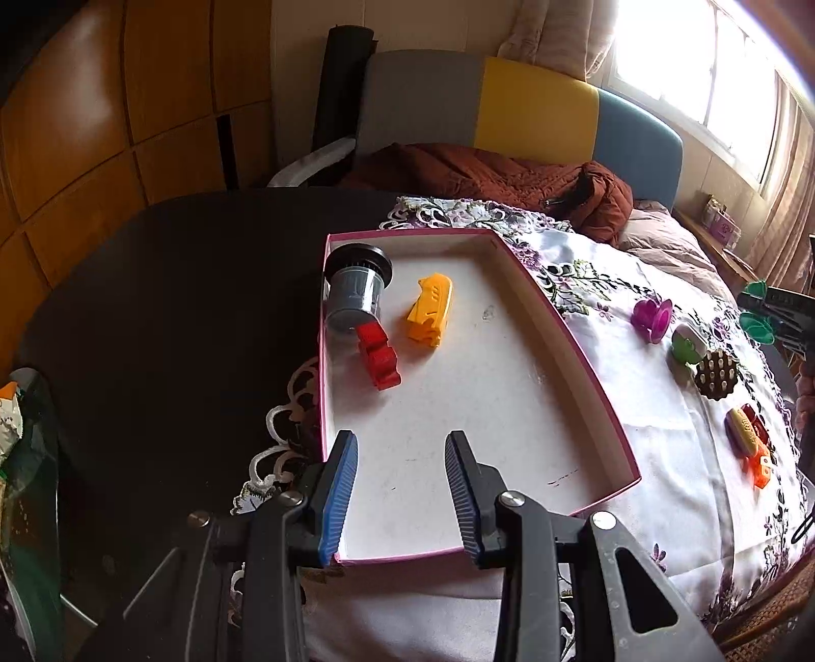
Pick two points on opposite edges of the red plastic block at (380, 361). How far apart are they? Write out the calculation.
Real span ≈ 4.8 cm
Opposite edges: (365, 323), (391, 386)
Span in pixels = √((391 − 365)² + (386 − 323)²) = 68 px
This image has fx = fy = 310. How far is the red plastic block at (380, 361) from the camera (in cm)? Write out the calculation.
Depth = focal length × real span / span in pixels = 310 × 4.8 / 68 = 21.9 cm
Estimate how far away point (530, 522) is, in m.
0.066
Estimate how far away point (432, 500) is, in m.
0.173
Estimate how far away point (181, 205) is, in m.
0.487
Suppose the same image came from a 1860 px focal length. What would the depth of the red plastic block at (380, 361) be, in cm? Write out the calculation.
Depth = focal length × real span / span in pixels = 1860 × 4.8 / 68 = 131.3 cm
